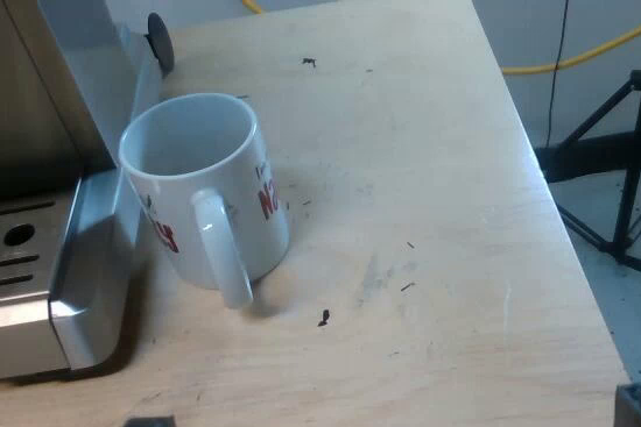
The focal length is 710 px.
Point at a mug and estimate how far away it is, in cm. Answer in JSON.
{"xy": [199, 187], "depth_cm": 39.8}
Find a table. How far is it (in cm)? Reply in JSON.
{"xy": [443, 349], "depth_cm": 41.4}
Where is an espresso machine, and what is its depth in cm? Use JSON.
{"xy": [63, 291], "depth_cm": 39.8}
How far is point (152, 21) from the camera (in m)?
0.617
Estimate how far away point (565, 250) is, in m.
0.456
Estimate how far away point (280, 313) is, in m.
0.445
